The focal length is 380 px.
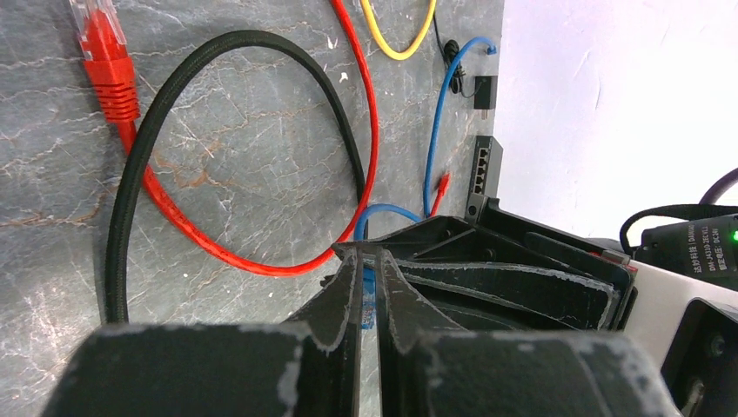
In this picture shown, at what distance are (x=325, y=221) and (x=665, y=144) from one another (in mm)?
628

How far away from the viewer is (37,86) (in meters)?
0.12

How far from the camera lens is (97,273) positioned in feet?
0.47

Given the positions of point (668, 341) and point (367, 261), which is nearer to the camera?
point (367, 261)

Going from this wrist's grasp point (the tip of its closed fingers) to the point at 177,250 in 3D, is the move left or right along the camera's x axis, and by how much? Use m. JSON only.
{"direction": "left", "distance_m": 0.088}

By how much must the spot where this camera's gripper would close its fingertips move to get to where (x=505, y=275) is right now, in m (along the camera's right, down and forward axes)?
(0.060, 0.011, 0.018)

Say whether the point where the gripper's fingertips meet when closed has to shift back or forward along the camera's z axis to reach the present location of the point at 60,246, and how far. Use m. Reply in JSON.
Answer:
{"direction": "back", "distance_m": 0.018}

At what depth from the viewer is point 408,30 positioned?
0.34 m

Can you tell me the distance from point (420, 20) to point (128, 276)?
1.082 ft

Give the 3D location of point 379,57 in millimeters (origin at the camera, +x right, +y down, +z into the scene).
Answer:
(3, -123, 303)

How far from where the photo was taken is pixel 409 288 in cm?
10.1

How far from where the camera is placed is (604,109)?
641mm

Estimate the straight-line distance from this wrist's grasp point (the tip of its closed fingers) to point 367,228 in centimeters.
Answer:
17.5

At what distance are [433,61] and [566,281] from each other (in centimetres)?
31.3

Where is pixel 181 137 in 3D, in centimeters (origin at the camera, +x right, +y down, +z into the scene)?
(-8.5, -3.2, 16.5)

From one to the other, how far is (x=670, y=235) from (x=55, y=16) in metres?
0.29

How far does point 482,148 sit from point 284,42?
18.25 inches

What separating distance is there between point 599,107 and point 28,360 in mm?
756

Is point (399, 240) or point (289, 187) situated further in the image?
point (289, 187)

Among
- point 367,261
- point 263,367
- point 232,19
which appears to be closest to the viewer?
point 263,367

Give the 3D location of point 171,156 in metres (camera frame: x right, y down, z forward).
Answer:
(-0.088, -0.023, 0.162)

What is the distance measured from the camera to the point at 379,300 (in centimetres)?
9.5

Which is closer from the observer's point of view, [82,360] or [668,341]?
[82,360]

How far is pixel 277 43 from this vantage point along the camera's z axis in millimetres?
181

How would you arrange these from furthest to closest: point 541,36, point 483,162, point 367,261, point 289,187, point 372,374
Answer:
1. point 541,36
2. point 483,162
3. point 289,187
4. point 367,261
5. point 372,374

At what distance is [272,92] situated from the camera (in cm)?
20.8

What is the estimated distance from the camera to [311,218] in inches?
10.09
